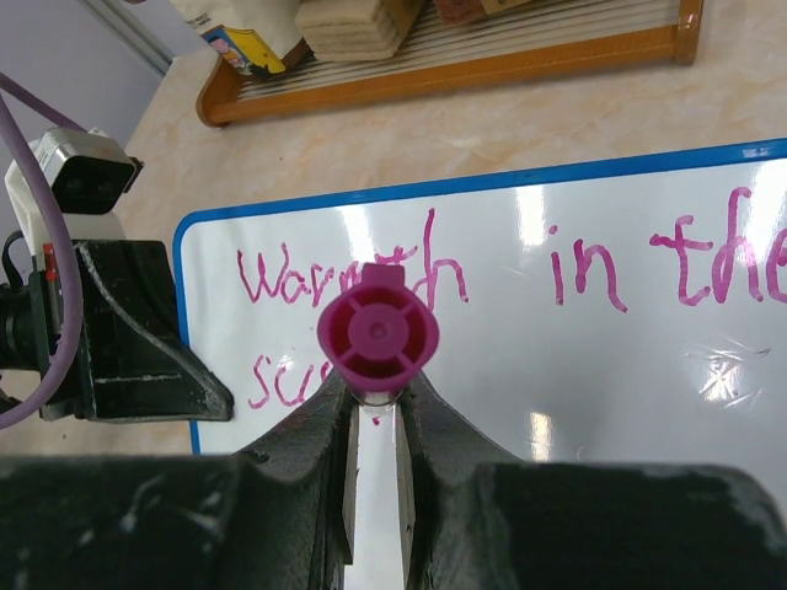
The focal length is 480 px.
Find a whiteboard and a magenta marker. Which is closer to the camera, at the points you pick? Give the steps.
Whiteboard: at (605, 337), depth: about 15.9 cm
Magenta marker: at (378, 334), depth: about 7.7 cm
Comparison: 7.7 < 15.9
Closer: magenta marker
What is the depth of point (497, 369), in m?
0.18
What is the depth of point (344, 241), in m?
0.21
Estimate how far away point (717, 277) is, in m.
0.14
